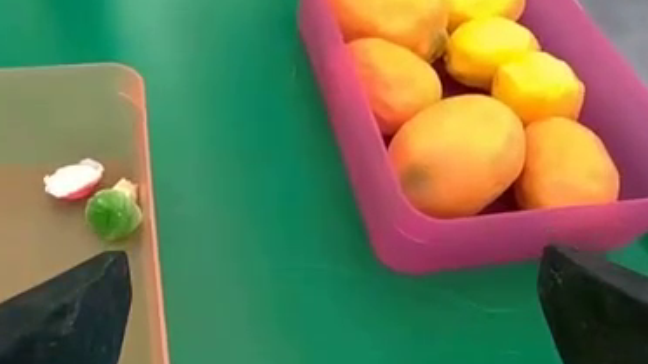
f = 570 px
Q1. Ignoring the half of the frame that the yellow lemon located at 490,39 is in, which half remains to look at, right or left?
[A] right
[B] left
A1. [B] left

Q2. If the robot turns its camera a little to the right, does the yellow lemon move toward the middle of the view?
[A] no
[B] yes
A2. [B] yes

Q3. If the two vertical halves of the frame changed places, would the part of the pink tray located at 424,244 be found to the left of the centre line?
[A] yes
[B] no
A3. [A] yes

